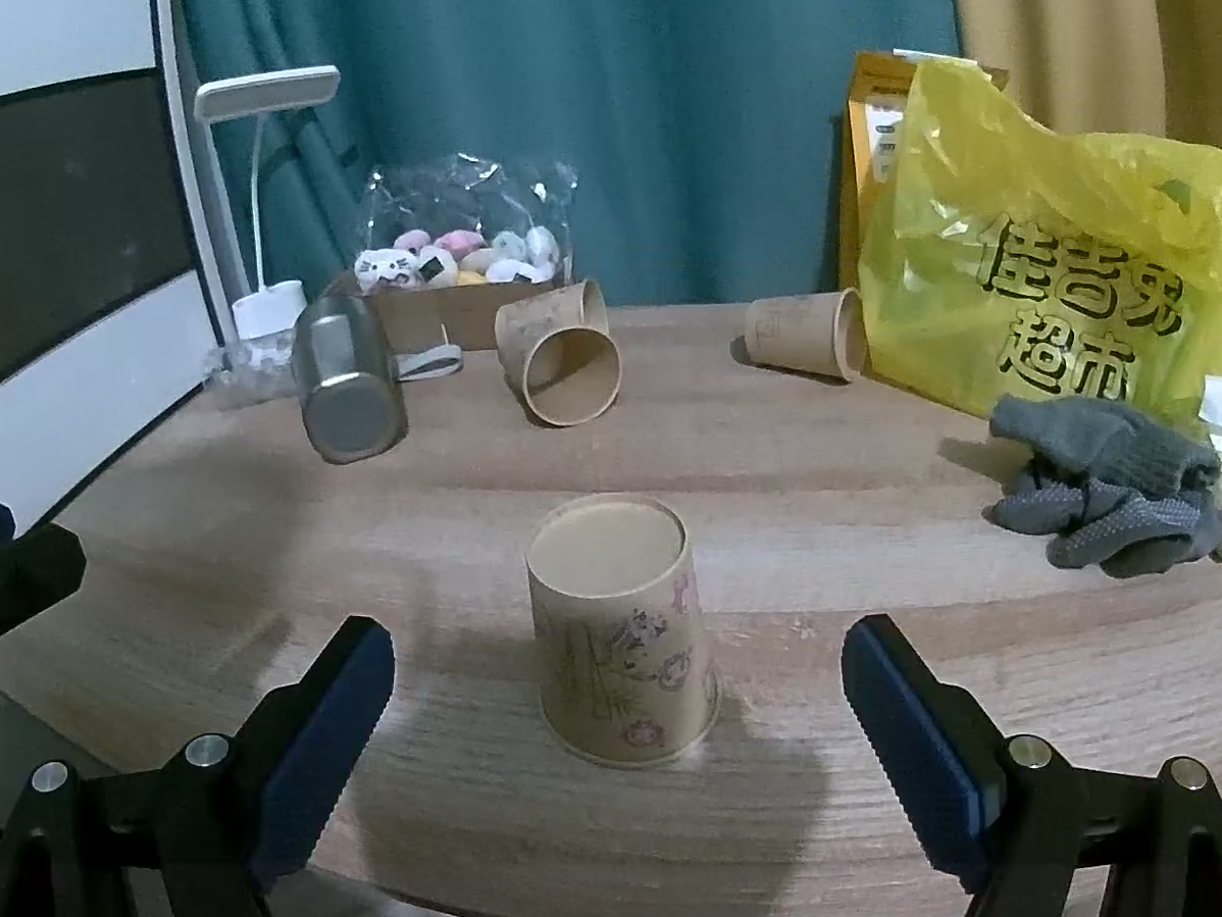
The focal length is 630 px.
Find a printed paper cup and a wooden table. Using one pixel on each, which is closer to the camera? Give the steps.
Printed paper cup: pixel (622, 642), depth ≈ 18.8 cm
Wooden table: pixel (831, 514), depth ≈ 33.0 cm
Compare the depths: 18.8 < 33.0
Closer: printed paper cup
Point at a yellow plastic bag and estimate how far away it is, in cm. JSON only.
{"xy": [1056, 259], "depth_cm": 34.8}
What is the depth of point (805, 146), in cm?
52.9
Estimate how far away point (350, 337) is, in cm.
43.2
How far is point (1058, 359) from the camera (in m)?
0.344
